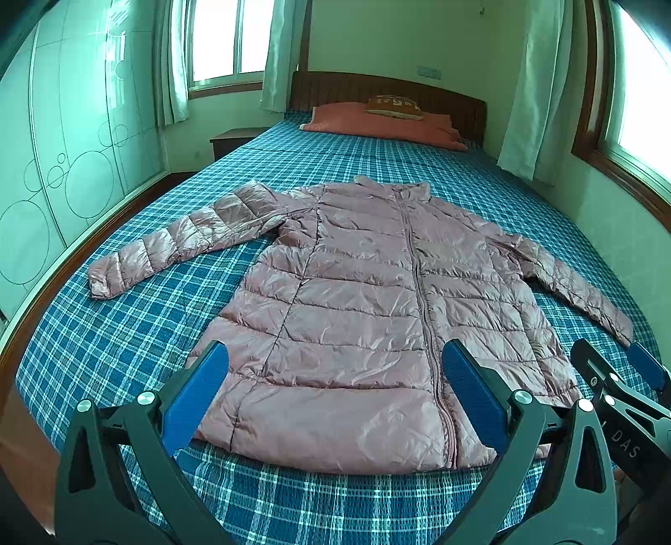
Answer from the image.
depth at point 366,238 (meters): 0.45
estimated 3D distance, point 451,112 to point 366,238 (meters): 1.53
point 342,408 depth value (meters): 0.22
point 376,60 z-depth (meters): 1.29
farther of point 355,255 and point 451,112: point 451,112
